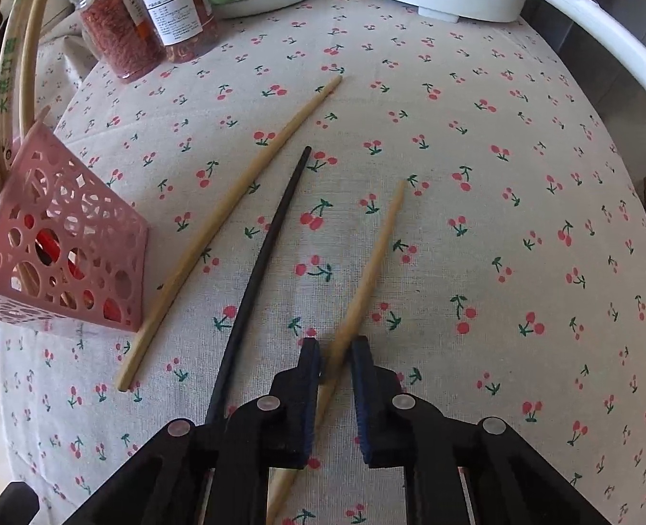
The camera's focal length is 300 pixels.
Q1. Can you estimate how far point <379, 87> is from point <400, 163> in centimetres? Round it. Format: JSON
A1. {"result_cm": 7}

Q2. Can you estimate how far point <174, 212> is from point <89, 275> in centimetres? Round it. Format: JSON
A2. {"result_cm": 7}

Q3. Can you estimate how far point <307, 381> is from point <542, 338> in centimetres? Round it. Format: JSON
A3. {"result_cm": 12}

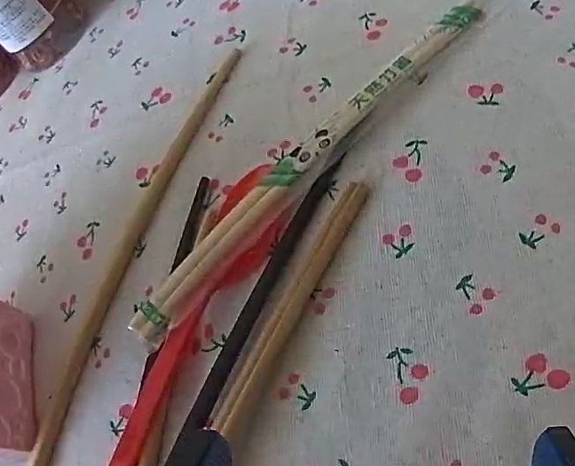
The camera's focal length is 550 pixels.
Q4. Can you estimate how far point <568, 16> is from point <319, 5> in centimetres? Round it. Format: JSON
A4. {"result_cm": 12}

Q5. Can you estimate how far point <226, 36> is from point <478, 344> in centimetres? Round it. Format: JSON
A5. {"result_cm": 19}

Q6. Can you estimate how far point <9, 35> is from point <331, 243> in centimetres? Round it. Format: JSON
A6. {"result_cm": 25}

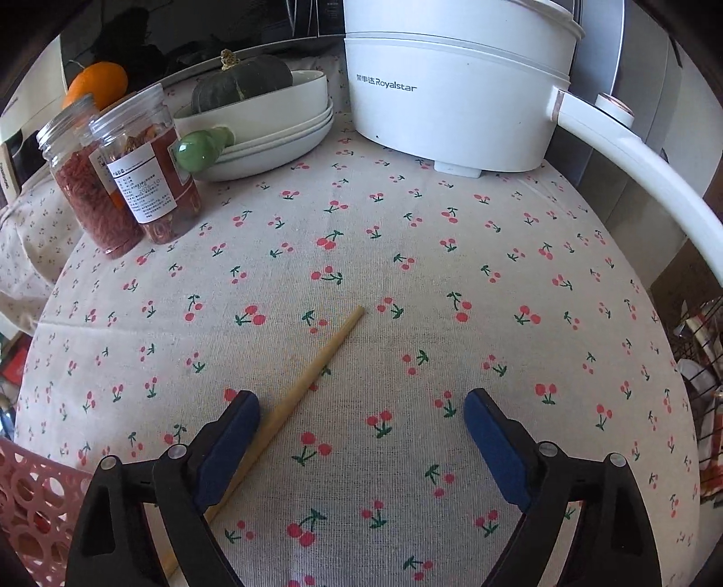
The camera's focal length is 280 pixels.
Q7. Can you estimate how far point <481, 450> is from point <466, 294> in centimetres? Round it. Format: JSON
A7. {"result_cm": 8}

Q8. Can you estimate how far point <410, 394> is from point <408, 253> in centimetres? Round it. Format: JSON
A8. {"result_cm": 8}

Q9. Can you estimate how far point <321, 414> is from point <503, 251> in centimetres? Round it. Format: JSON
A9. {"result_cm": 15}

